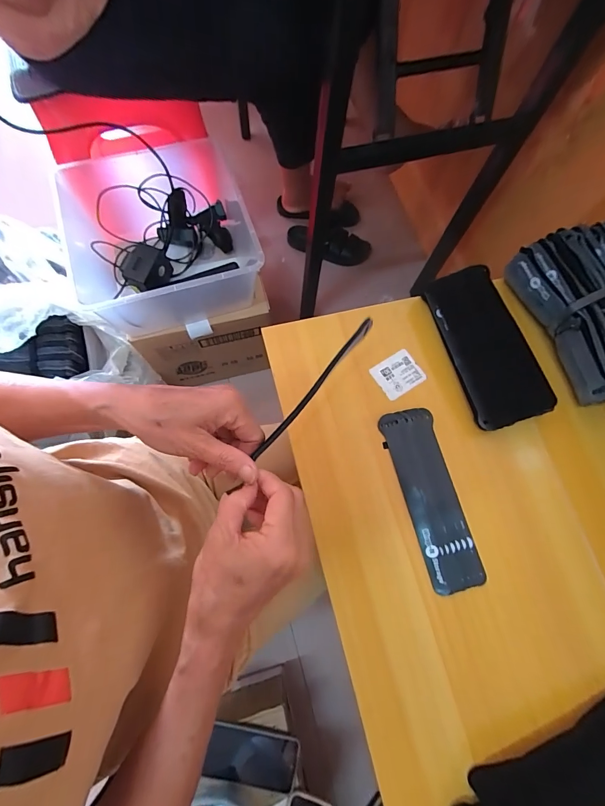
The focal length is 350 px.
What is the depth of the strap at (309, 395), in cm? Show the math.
Edges: (372, 319), (253, 460)
Real size ≈ 16.3 cm
Size in pixels = √((372 − 253)² + (460 − 319)²) = 185 px
Distance from the camera = focal length × real size / size in pixels = 350 × 16.3 / 185 = 30.8 cm
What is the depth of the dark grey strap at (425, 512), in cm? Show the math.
Edges: (400, 411), (461, 592)
Real size ≈ 21.8 cm
Size in pixels = √((461 − 400)² + (592 − 411)²) = 191 px
Distance from the camera = focal length × real size / size in pixels = 350 × 21.8 / 191 = 39.9 cm
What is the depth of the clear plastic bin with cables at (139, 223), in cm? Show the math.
Edges: (67, 260), (251, 220)
Real size ≈ 35.1 cm
Size in pixels = √((251 − 67)² + (260 − 220)²) = 188 px
Distance from the camera = focal length × real size / size in pixels = 350 × 35.1 / 188 = 65.3 cm
